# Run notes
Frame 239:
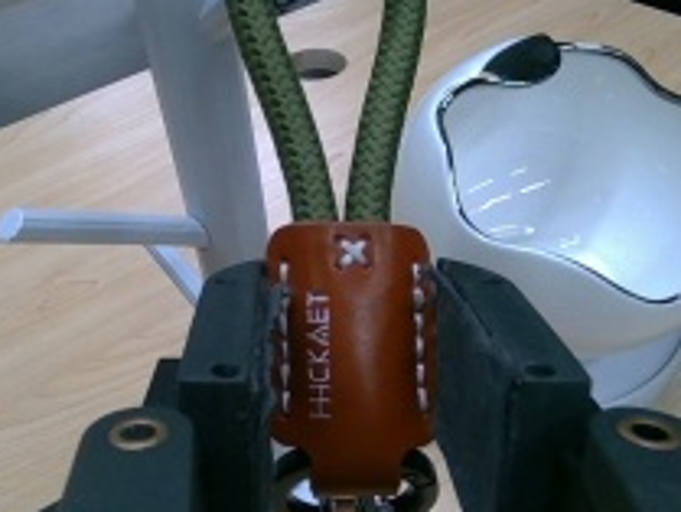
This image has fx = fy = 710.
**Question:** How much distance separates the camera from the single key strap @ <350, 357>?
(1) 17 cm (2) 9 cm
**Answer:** 2

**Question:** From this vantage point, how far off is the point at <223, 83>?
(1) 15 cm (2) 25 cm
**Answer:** 1

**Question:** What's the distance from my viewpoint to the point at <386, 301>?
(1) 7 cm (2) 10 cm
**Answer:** 2

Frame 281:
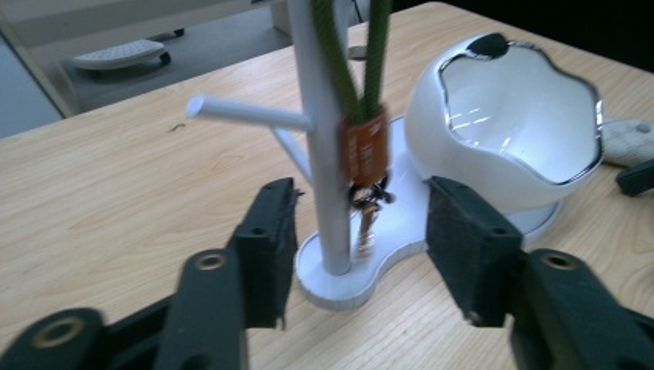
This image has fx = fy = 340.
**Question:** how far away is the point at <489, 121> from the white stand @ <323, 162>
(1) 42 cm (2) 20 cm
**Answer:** 2

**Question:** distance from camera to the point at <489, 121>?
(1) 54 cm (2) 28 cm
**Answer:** 2

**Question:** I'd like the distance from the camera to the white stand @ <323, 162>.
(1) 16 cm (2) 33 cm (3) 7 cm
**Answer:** 1

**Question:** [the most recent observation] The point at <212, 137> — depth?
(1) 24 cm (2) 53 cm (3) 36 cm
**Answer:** 3

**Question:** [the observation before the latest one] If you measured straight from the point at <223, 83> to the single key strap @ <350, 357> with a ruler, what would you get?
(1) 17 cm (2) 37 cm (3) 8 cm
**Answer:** 3

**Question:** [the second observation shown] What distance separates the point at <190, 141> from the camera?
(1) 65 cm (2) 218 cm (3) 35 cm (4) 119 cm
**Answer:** 3

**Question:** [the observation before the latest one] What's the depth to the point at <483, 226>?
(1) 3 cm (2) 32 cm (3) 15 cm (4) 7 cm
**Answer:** 2

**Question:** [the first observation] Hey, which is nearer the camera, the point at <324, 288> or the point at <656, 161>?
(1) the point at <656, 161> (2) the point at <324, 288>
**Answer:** 2

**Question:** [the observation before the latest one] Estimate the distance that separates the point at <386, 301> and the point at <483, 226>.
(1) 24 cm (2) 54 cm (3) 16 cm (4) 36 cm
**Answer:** 1

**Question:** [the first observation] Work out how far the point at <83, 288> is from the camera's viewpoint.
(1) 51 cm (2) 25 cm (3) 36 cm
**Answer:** 3

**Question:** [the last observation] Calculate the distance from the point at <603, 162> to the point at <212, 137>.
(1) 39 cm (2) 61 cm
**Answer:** 1

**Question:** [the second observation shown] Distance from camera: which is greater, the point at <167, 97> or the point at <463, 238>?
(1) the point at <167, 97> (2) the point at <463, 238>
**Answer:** 1

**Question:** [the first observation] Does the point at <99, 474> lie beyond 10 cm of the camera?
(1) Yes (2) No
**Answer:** 2

